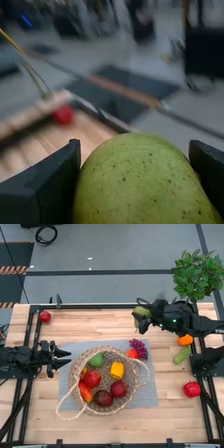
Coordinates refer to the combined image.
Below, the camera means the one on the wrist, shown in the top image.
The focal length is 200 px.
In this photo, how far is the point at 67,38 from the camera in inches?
199.82

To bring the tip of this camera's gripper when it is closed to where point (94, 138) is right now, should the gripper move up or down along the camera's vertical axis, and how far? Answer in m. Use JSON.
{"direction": "down", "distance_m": 0.057}

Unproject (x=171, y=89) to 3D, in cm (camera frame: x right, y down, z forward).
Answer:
(69.8, -25.8, 234.3)

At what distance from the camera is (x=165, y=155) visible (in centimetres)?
8.2

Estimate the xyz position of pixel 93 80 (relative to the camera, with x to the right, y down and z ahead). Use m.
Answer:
(-0.259, -0.449, 2.913)

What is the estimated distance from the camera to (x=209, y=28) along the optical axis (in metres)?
2.048

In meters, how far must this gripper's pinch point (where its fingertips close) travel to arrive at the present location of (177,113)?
1.960

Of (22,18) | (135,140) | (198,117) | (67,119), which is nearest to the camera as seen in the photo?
(135,140)

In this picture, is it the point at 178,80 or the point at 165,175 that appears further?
the point at 178,80

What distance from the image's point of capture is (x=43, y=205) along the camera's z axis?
6.4cm

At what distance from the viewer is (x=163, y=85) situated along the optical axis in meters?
2.456

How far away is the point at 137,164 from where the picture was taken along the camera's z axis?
0.076 metres

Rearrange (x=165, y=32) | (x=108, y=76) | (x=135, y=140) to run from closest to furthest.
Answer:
(x=135, y=140), (x=108, y=76), (x=165, y=32)

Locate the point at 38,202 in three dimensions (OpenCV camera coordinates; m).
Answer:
(-0.022, 0.027, 0.061)

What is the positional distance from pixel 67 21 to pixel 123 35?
1514 millimetres

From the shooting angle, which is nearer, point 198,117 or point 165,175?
point 165,175

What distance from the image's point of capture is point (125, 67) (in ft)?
10.097

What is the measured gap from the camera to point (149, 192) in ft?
0.223

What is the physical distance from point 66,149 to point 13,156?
56.8cm

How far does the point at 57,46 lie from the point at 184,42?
3.221m

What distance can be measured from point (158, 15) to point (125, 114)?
3648 mm

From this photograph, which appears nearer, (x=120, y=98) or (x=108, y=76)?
(x=120, y=98)

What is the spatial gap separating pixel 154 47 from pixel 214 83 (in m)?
1.632

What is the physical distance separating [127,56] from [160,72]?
3.027ft

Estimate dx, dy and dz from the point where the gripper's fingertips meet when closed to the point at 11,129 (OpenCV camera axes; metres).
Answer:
(-0.346, 0.039, 0.567)

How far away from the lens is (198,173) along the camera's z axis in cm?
9.4

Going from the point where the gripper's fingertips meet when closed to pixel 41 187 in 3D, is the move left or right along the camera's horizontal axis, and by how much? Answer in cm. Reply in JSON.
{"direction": "left", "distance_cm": 3.6}
